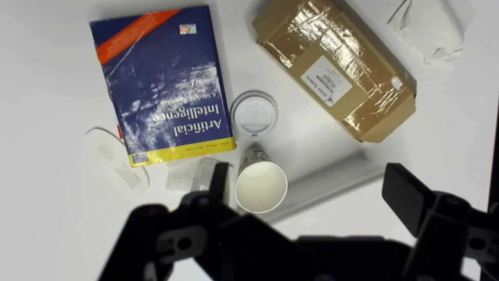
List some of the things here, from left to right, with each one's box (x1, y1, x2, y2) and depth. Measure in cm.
- blue book: [90, 6, 235, 167]; 46.1 cm
- white cup lid: [232, 91, 278, 137]; 52.4 cm
- white paper cup: [235, 148, 288, 213]; 53.2 cm
- brown cardboard box: [253, 0, 416, 142]; 46.0 cm
- crumpled white paper: [388, 0, 477, 64]; 51.4 cm

